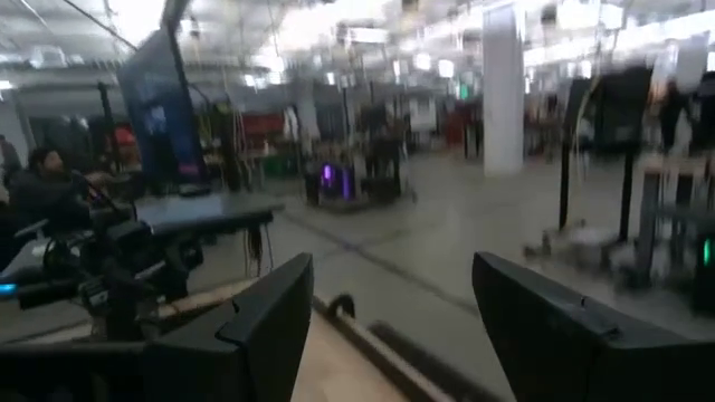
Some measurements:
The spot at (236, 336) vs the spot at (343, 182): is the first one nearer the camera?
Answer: Yep.
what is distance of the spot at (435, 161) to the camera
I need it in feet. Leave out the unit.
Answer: 21
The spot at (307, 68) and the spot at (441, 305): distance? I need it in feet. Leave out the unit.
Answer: 14
